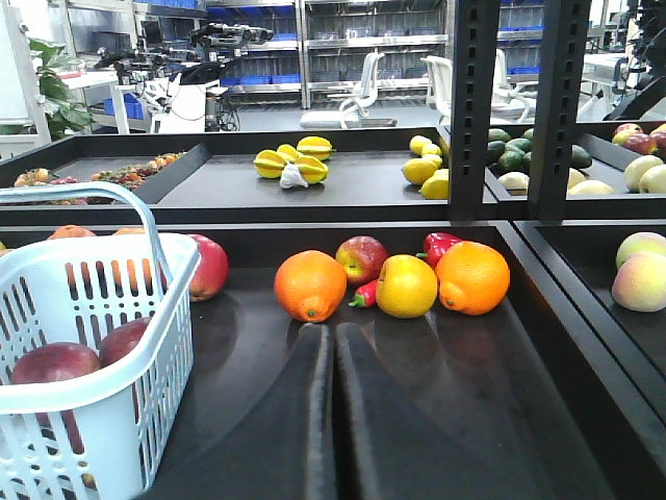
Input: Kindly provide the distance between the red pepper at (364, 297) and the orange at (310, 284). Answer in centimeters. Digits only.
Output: 9
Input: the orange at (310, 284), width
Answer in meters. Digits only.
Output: 0.09
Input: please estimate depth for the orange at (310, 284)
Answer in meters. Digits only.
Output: 0.65
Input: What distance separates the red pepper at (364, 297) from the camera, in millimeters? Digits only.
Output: 703
